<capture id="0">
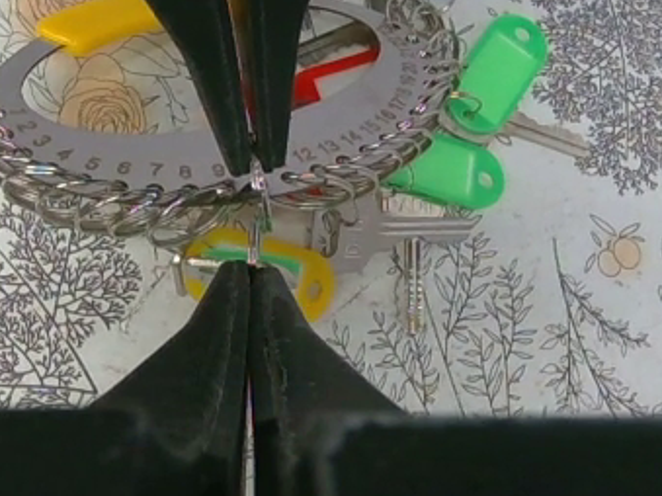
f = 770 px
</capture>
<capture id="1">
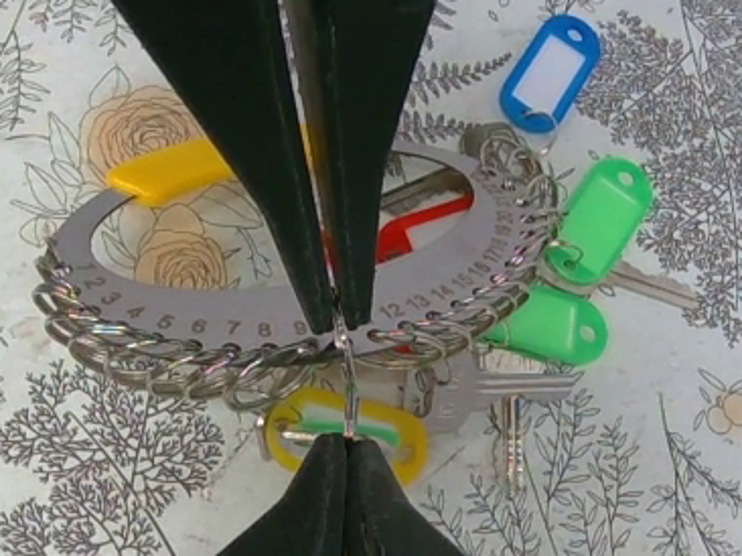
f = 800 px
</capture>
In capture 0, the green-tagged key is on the right.
